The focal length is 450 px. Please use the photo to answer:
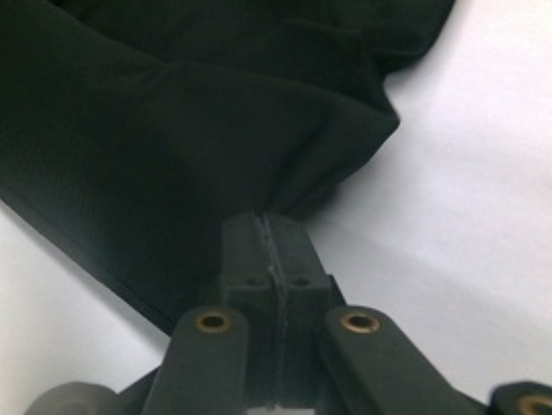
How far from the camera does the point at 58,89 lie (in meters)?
0.16

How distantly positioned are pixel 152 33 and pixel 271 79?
61 millimetres

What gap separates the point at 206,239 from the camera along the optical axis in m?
0.13

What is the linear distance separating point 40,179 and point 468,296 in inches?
5.65

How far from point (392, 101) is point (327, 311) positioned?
112 mm

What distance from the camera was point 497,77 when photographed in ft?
0.56

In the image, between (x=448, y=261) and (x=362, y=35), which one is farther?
(x=362, y=35)

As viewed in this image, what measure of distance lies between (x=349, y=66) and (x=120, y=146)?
8.9 cm

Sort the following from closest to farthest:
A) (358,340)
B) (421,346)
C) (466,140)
(358,340)
(421,346)
(466,140)

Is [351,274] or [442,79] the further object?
[442,79]

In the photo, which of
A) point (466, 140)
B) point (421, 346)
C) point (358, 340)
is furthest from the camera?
point (466, 140)

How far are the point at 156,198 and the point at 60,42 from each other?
0.276 ft

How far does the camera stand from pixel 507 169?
15.2 centimetres

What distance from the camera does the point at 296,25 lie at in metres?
0.18

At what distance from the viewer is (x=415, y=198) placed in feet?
0.48

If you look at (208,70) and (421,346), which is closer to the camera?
(421,346)

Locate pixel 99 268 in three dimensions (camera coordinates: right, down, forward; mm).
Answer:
(-52, 18, 125)

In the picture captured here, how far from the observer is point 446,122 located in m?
0.16

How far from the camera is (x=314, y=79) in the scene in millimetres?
170

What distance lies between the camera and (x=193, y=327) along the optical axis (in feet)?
0.22

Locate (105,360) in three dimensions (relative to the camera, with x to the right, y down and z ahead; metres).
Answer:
(-0.050, 0.045, 0.124)

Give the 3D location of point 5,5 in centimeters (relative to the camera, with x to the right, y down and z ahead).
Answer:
(-11.2, -8.4, 17.3)
